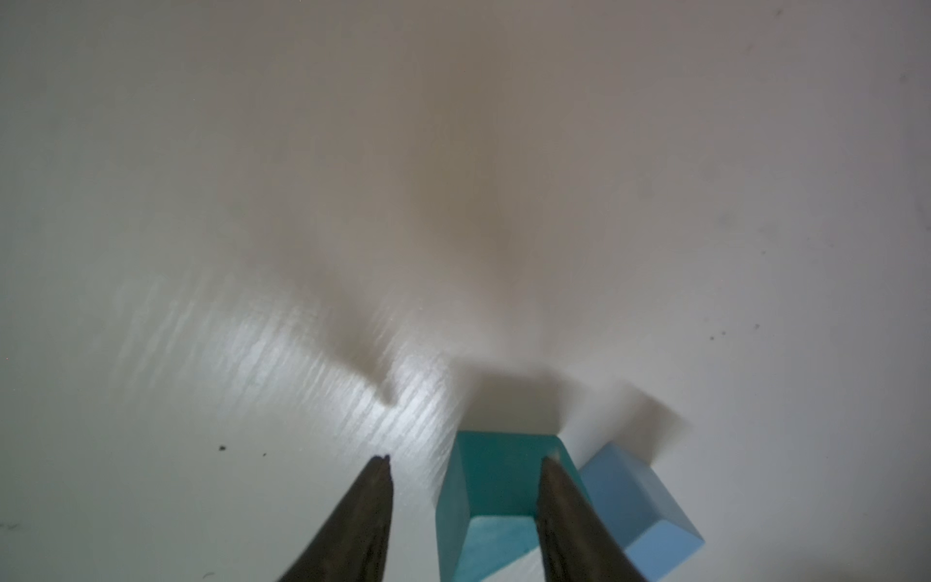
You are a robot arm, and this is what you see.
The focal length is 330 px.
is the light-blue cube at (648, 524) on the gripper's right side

yes

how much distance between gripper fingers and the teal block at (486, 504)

About 13 millimetres straight-line.

